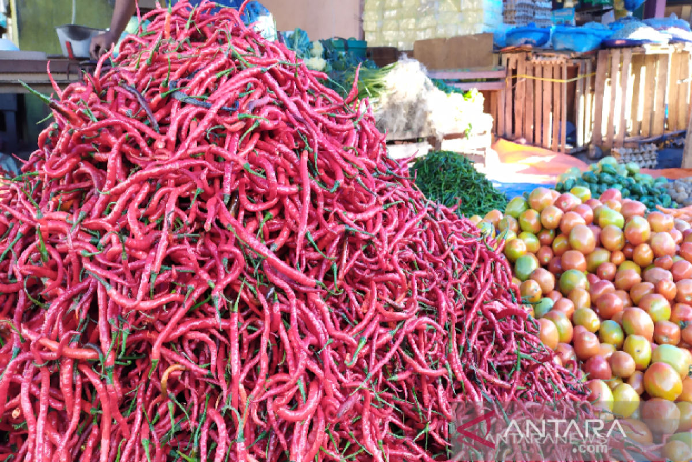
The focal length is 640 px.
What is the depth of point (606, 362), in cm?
168.1
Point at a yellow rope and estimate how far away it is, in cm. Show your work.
Location: (552, 79)
Edges: (505, 78), (595, 74)
Span in the image = sqrt((595 - 505)^2 + (78 - 74)^2) = 90 px
True span ≈ 50.9 cm
Distance = focal length * true span / span in the image = 640 * 50.9 / 90 = 362.0 cm
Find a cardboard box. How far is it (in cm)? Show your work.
Location: (455, 52)
Edges: (413, 54), (492, 49)
Span in the image = sqrt((492 - 413)^2 + (54 - 49)^2) = 79 px
True span ≈ 49.5 cm
Distance = focal length * true span / span in the image = 640 * 49.5 / 79 = 401.0 cm
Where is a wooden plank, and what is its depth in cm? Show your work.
Location: (612, 96)
Edges: (609, 146), (616, 48)
Span in the image = sqrt((616 - 609)^2 + (146 - 48)^2) = 98 px
True span ≈ 53.6 cm
Distance = focal length * true span / span in the image = 640 * 53.6 / 98 = 350.0 cm
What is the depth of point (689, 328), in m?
1.738
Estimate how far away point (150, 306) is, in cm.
127.6
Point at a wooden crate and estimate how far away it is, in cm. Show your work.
Location: (544, 98)
Edges: (515, 139), (577, 53)
Span in the image = sqrt((577 - 515)^2 + (139 - 53)^2) = 106 px
True span ≈ 61.5 cm
Distance = focal length * true span / span in the image = 640 * 61.5 / 106 = 371.3 cm
